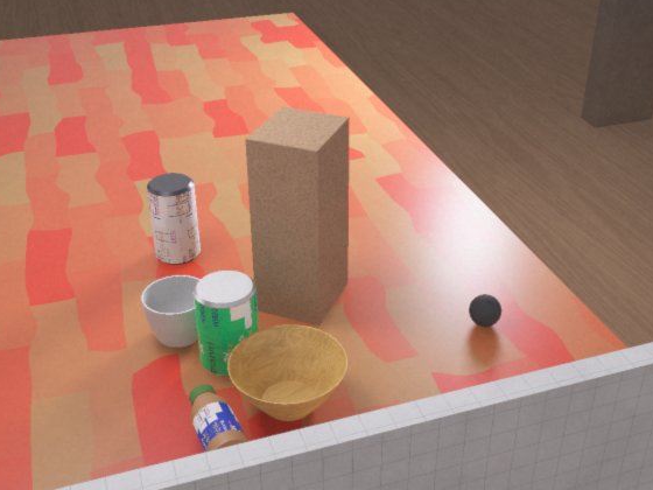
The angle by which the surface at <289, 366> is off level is 55 deg.
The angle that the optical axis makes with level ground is 32 deg.
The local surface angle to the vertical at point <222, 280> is 90 deg.
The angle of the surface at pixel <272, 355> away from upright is 33 deg.
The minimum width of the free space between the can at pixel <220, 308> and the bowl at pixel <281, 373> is 0.6 cm.
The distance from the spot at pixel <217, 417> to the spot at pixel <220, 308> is 12.6 cm.
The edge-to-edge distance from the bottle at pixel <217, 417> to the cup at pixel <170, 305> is 10.7 cm.
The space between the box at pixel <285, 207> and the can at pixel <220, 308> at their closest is 6.2 cm.
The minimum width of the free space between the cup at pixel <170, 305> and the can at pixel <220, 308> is 0.9 cm.
